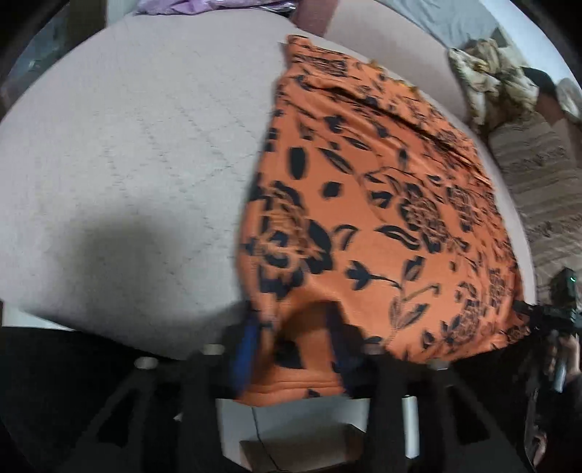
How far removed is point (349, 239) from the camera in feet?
0.501

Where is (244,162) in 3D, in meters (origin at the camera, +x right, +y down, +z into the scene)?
(-0.033, -0.063, 0.151)

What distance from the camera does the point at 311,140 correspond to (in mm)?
177

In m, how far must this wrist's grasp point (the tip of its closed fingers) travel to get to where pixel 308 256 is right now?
0.033

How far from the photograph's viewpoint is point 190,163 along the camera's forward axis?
138 mm

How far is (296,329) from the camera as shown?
4.79 inches

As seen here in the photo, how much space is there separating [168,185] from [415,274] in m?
0.201

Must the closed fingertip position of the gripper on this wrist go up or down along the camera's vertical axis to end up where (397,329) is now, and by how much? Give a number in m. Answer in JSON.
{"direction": "down", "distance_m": 0.025}

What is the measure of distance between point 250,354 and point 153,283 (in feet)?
0.224

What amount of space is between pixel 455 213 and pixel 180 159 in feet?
0.976

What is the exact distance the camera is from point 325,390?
4.55 inches

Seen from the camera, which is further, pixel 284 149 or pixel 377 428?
pixel 284 149

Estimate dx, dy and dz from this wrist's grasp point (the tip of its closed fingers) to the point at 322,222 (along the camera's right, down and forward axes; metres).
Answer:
(0.022, -0.052, 0.019)

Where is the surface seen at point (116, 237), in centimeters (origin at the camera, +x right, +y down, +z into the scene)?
(-10.7, -0.7, 10.7)

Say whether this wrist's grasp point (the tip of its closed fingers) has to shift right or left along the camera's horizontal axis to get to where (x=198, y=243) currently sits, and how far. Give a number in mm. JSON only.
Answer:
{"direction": "left", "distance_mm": 53}

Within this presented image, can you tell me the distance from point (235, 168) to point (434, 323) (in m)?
0.204

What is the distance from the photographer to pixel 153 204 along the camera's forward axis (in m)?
0.121

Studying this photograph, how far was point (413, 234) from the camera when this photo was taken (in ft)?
0.585

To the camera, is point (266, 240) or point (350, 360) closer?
point (350, 360)

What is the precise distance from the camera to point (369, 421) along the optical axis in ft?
0.146

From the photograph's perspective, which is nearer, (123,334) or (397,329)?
(123,334)

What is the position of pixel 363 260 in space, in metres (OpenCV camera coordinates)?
(0.051, 0.008, 0.152)

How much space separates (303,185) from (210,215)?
0.069 m

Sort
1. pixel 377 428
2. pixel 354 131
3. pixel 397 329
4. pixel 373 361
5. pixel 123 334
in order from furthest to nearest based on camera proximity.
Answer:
pixel 354 131 → pixel 397 329 → pixel 123 334 → pixel 373 361 → pixel 377 428

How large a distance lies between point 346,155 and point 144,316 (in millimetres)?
197

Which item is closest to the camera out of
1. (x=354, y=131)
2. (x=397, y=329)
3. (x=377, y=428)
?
(x=377, y=428)

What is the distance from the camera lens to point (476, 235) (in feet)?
0.745
